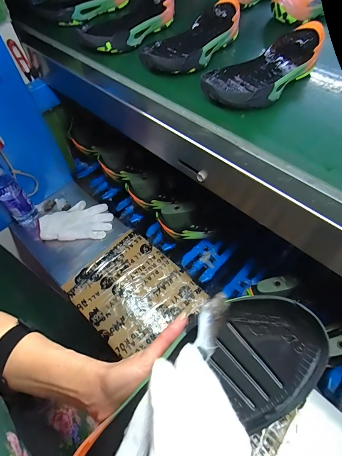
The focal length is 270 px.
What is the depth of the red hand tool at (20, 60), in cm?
62.8
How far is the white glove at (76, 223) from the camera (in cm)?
78.5
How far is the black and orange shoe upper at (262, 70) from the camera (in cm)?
46.2
